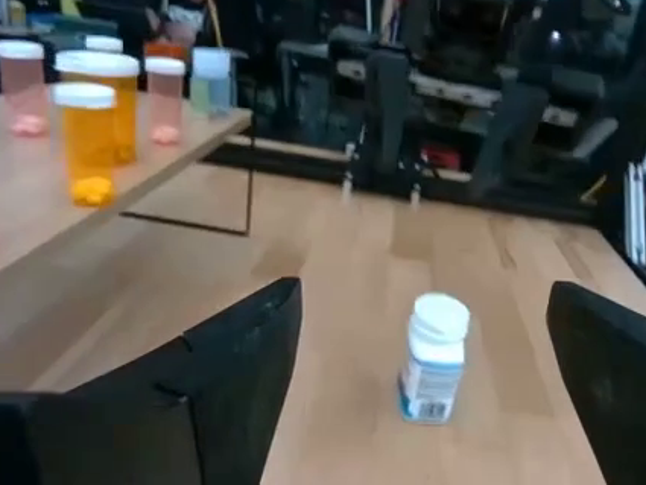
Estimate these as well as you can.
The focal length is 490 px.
> the move, not forward, that aims the claw at the round white cap seen at (76, 95)? Use centimetres.
left: 17.1, then up: 2.8
> How far are the gripper fingertips from the white bottle seen at (430, 376)? Use centimetres. Number only.
24.7
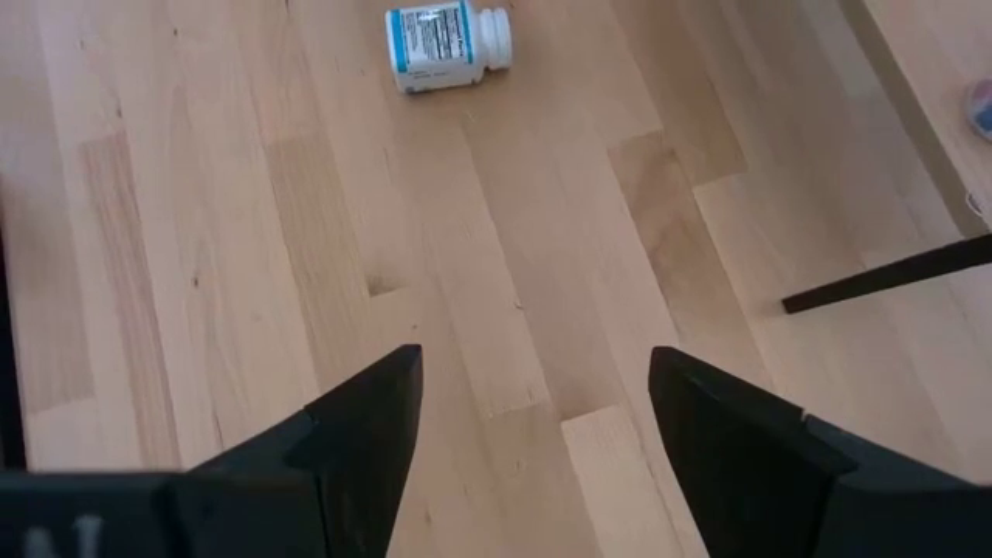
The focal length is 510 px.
> the move, not forward, that aims the claw at the small white-capped medicine bottle? Use centimetres.
left: 3.9, then up: 8.7
